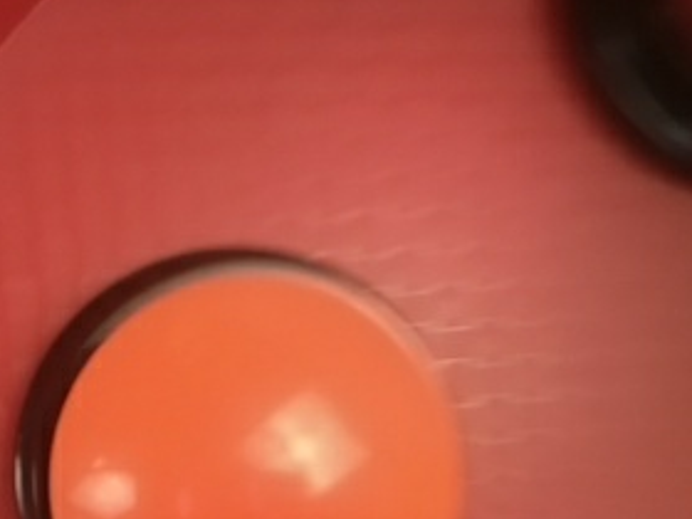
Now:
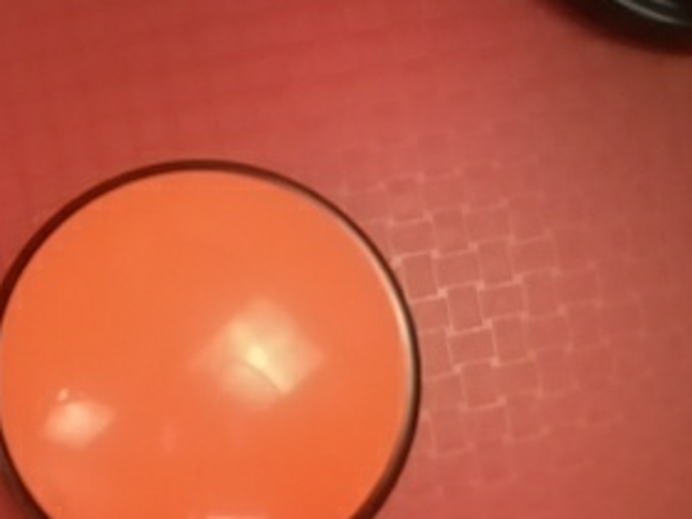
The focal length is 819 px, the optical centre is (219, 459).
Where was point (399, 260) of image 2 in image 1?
[439, 365]
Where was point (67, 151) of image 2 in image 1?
[124, 214]
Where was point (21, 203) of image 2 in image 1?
[70, 261]
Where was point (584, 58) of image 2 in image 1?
[631, 188]
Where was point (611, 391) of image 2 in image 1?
[621, 512]
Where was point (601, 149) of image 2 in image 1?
[637, 278]
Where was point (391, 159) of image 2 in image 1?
[442, 264]
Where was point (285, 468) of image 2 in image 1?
out of view
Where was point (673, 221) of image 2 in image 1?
out of view
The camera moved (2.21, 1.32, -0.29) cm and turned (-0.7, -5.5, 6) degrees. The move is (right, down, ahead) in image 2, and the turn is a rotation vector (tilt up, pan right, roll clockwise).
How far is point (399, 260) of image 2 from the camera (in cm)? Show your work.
Match in image 1: (439, 365)
Lens distortion: small
With the camera's turn undone = (439, 365) rotated by (0.7, 5.5, -6) degrees = (514, 324)
Disparity in x = 514 - 399 = 115 px
Pixels from centre = 514 - 219 = 295 px
Depth = (focal length * move right - pixels from centre * move ahead) / disparity = (819 * 2.21 - 295 * (-0.29)) / 115 = (1809.99 - (-85.55)) / 115 = 1895.54 / 115 = 16.5 cm
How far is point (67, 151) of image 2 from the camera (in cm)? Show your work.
Match in image 1: (124, 214)
Lens distortion: small
With the camera's turn undone = (124, 214) rotated by (0.7, 5.5, -6) degrees = (177, 212)
Disparity in x = 177 - 67 = 110 px
Pixels from centre = 177 - 219 = -42 px
Depth = (focal length * move right - pixels from centre * move ahead) / disparity = (819 * 2.21 - (-42) * (-0.29)) / 110 = (1809.99 - 12.18) / 110 = 1797.81 / 110 = 16.3 cm
